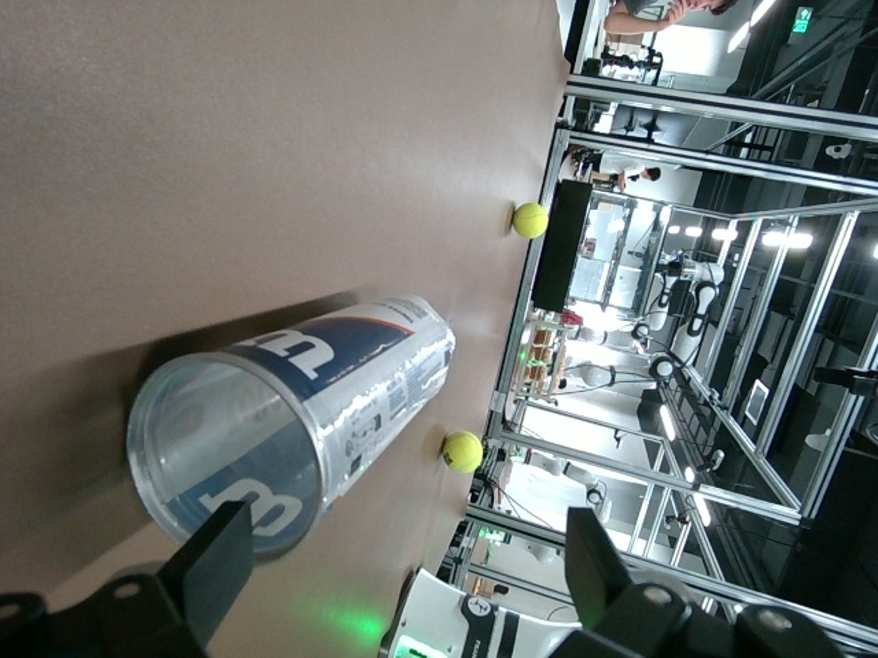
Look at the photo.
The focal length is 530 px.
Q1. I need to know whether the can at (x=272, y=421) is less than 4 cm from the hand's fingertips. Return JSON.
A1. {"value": false}

